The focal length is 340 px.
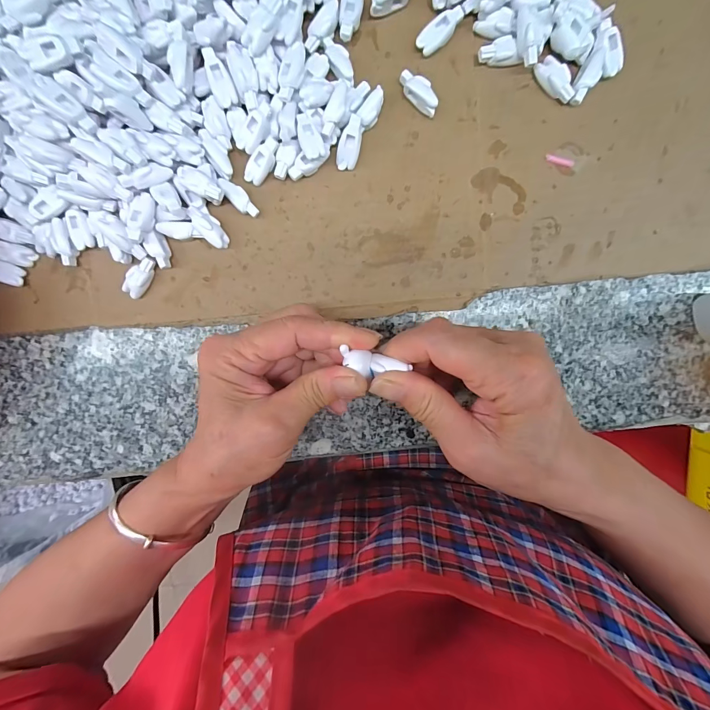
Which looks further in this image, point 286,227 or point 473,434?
point 286,227

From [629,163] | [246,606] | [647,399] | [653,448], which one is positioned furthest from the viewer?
[653,448]

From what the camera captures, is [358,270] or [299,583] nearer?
[299,583]

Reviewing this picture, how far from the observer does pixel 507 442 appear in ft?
0.51

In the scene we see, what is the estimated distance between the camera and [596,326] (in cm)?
23.4

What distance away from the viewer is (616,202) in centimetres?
22.0

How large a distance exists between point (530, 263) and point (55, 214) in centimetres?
30.1

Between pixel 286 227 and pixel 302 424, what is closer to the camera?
pixel 302 424

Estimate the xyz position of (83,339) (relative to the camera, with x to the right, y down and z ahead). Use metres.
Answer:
(-0.187, -0.011, 0.234)

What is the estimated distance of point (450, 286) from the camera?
0.23m

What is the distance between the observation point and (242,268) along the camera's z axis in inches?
8.86

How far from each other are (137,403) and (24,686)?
151 millimetres

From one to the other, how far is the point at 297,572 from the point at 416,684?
2.60 inches

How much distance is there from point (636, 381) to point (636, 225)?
0.10m

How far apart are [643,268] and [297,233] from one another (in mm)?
231

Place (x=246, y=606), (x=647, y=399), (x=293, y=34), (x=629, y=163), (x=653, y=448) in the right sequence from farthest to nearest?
(x=653, y=448), (x=647, y=399), (x=629, y=163), (x=293, y=34), (x=246, y=606)

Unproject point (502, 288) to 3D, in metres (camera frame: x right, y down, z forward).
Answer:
(0.098, -0.045, 0.227)

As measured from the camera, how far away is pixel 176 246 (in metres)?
0.22

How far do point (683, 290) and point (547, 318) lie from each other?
0.09 meters

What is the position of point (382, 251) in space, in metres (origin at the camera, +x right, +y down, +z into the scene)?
(0.018, -0.068, 0.224)

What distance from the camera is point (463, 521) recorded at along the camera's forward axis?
18.4cm

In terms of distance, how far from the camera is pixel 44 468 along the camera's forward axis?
0.801 feet

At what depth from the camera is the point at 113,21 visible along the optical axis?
0.18 metres
